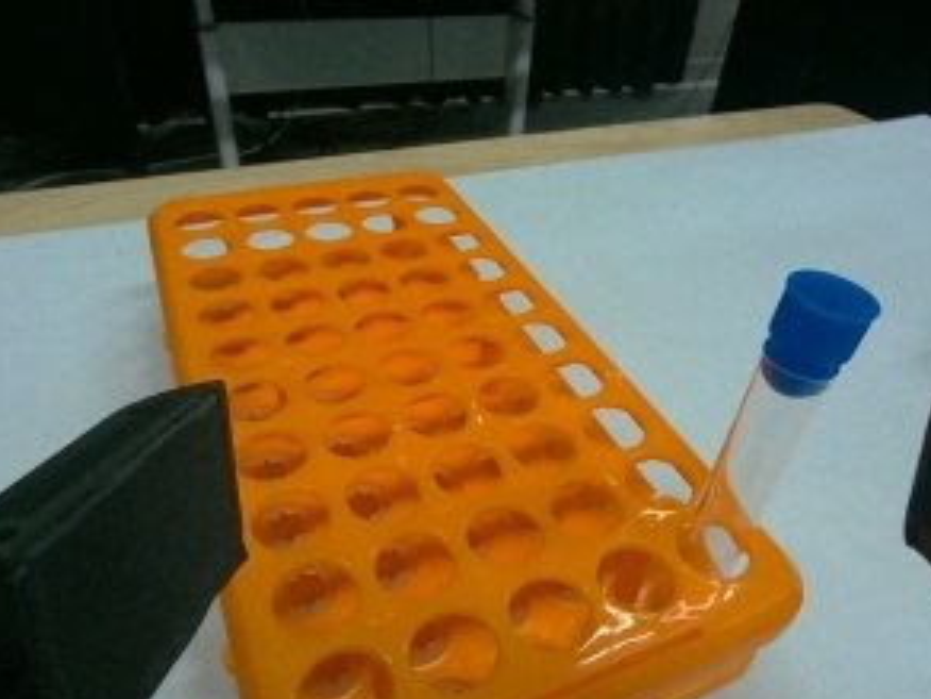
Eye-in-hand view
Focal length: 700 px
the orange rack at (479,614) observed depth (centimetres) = 14.9
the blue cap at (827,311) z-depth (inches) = 4.7
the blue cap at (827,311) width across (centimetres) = 1.5
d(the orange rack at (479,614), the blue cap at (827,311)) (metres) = 0.092
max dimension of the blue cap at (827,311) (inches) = 0.9
